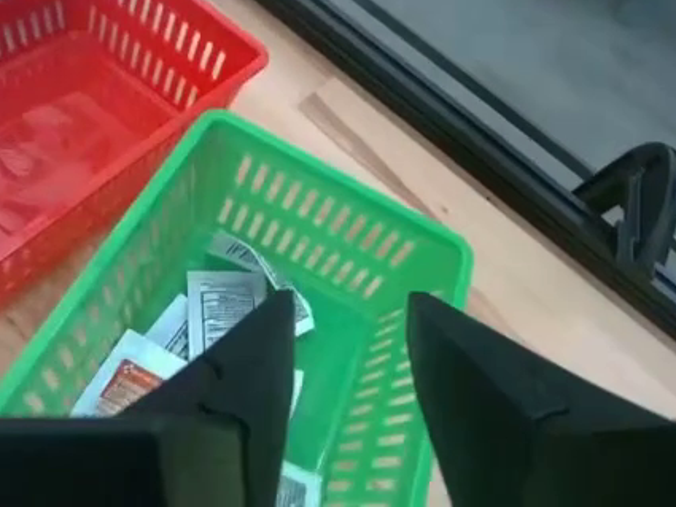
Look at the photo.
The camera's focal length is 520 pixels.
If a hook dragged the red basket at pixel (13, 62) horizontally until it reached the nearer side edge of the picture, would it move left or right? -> Left
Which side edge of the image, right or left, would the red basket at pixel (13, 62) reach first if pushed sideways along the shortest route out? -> Left
